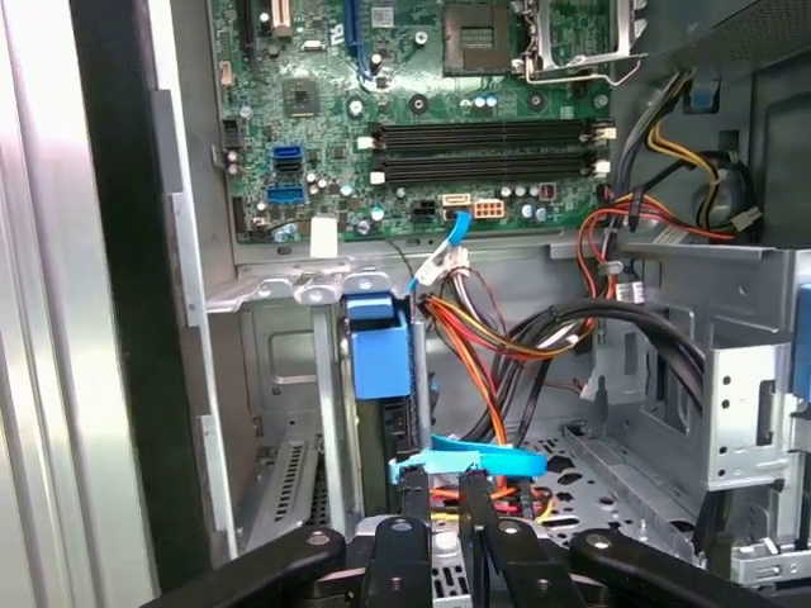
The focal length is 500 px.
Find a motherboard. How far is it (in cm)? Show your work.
Position in the image: (389, 117)
Endpoints: (222, 122), (608, 109)
Apparent size = sqrt((608 - 222)**2 + (122 - 109)**2) = 386 px
Real size ~ 24.8 cm
Depth = focal length * real size / apparent size = 500 * 24.8 / 386 = 32.1 cm
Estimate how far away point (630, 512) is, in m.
0.27
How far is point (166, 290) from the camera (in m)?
0.17
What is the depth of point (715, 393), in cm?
20.4
